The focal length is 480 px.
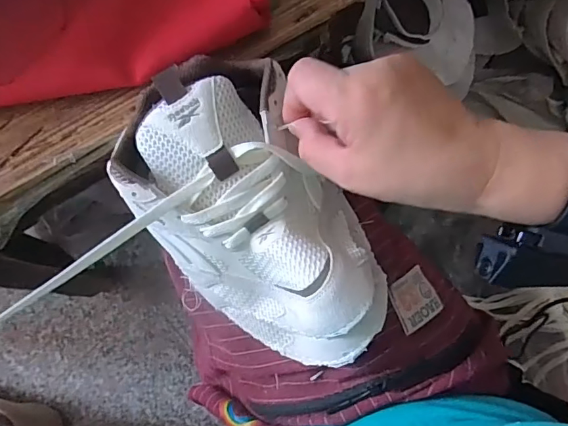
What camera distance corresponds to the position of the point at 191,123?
307 mm

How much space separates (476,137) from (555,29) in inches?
22.92

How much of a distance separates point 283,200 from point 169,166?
79 mm

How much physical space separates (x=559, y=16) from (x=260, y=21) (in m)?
0.552

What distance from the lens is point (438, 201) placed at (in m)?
0.267

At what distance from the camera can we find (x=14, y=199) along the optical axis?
36.2 centimetres

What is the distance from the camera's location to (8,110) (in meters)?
0.365

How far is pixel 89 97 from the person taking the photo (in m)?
0.369

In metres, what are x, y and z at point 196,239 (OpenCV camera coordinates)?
(-0.060, 0.018, 0.328)

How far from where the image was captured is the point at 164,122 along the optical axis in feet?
1.012

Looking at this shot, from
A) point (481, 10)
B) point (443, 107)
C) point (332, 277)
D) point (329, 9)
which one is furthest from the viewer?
point (481, 10)

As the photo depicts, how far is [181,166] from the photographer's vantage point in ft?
1.025

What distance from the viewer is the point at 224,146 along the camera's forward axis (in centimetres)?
30.8

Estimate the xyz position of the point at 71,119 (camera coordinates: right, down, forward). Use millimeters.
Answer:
(-163, -72, 366)

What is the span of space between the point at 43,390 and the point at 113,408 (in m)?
0.117

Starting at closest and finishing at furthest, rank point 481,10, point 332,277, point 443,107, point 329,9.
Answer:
point 443,107 < point 332,277 < point 329,9 < point 481,10

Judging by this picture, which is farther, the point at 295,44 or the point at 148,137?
the point at 295,44

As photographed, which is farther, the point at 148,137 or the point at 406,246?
the point at 406,246

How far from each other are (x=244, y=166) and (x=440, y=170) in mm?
124

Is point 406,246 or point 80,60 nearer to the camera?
point 80,60

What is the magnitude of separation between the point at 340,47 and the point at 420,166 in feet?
0.796

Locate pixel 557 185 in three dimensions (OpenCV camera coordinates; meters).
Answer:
(0.145, -0.015, 0.253)

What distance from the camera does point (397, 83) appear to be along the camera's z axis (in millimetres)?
259
